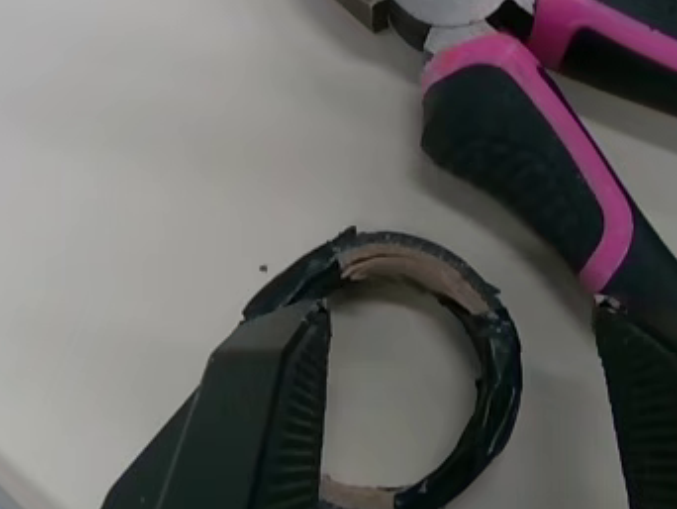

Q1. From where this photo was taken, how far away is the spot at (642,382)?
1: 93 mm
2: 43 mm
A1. 1

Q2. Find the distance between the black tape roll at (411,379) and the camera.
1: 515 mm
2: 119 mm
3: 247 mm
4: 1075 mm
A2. 2

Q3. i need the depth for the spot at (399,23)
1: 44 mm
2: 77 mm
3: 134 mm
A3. 3

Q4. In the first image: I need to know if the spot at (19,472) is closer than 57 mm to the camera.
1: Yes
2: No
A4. 2

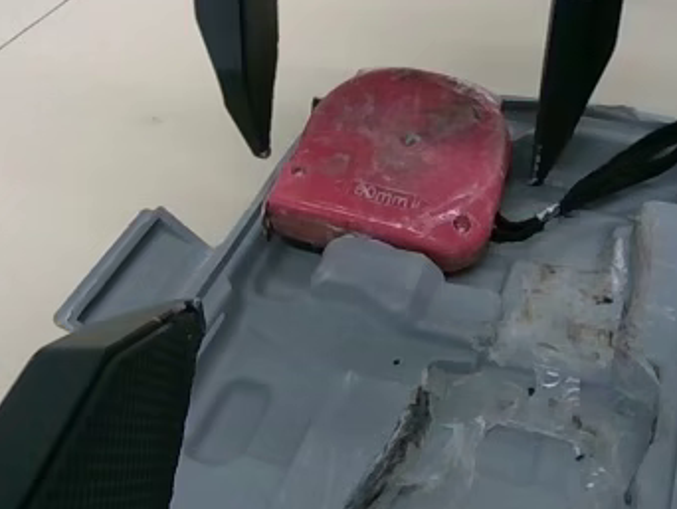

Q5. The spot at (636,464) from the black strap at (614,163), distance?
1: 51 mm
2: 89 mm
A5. 2

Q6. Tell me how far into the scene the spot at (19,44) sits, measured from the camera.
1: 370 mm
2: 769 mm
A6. 1

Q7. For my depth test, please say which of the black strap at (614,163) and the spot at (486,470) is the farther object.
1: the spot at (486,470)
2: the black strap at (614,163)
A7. 2

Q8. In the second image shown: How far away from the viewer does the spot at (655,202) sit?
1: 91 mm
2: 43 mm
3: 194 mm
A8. 3

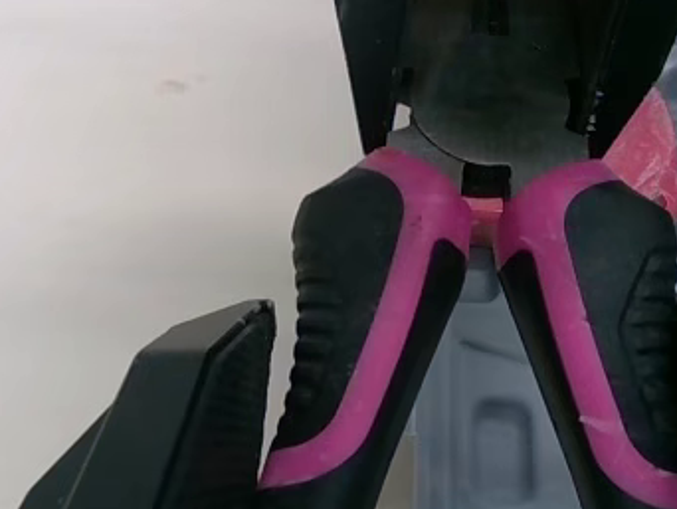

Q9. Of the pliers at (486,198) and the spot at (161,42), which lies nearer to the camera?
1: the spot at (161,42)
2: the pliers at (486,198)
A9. 2

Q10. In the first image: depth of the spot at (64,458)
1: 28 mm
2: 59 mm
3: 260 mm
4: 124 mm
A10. 4

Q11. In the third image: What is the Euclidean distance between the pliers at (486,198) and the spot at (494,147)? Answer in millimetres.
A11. 7 mm

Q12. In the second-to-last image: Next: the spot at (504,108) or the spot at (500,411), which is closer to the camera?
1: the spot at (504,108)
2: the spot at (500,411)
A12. 2

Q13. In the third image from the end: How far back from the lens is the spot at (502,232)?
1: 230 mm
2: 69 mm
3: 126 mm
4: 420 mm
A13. 3

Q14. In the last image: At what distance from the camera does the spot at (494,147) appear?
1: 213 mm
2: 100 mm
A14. 2

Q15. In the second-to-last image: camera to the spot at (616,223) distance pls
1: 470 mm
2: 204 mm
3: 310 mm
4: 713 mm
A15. 2

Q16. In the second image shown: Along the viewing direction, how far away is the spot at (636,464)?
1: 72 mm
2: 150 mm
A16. 2

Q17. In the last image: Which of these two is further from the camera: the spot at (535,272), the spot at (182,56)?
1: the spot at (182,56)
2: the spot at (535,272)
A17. 1

